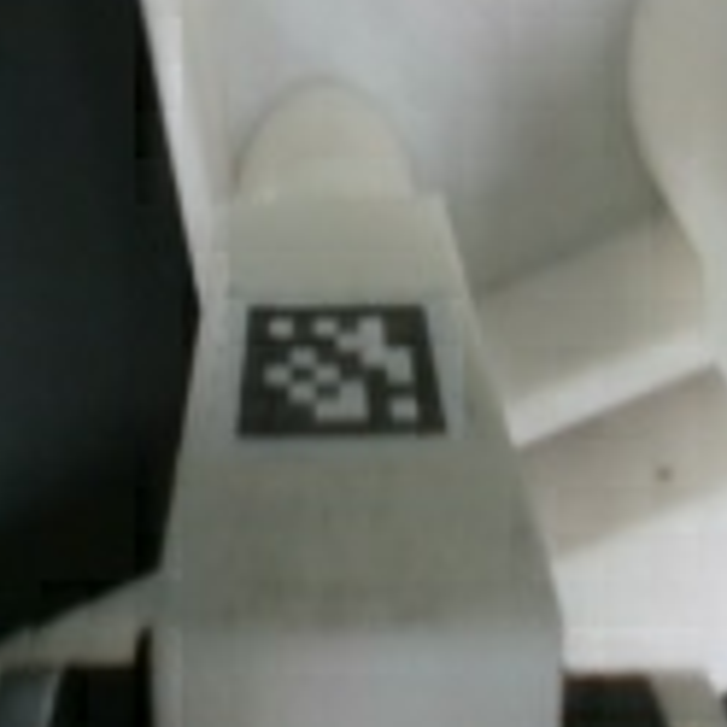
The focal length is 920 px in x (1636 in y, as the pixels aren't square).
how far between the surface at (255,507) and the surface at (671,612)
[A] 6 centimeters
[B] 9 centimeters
B
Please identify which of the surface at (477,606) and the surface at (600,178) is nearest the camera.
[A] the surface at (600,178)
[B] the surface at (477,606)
B
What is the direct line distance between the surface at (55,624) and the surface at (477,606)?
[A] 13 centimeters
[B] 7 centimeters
A
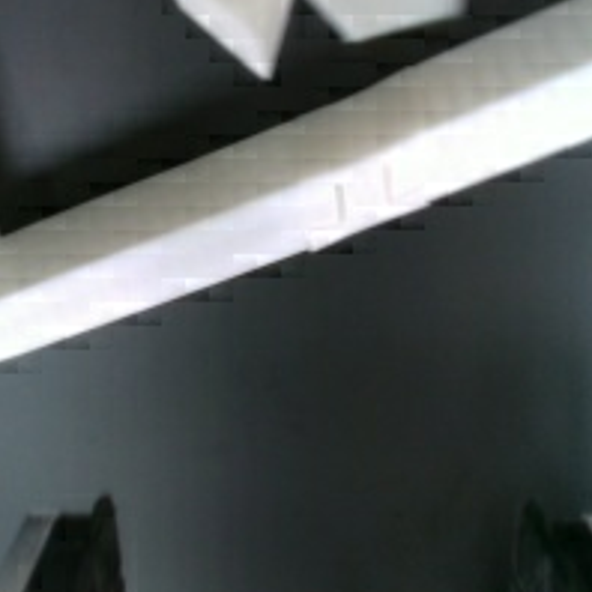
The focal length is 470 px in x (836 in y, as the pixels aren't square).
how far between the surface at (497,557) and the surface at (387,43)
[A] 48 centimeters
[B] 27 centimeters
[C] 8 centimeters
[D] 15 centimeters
B
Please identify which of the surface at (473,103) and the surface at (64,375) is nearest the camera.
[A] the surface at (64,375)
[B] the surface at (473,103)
B
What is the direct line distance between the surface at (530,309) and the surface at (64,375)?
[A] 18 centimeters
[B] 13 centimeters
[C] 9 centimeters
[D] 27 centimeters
D
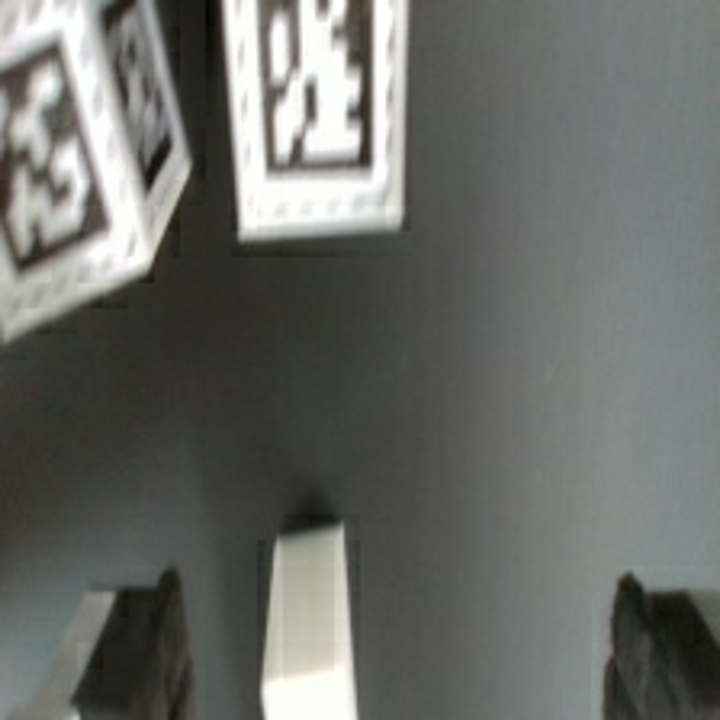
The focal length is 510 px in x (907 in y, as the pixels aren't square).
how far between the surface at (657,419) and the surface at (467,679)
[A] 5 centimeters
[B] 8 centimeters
B
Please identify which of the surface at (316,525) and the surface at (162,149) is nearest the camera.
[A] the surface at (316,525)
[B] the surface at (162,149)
B
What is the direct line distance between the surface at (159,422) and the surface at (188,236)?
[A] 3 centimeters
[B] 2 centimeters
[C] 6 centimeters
A
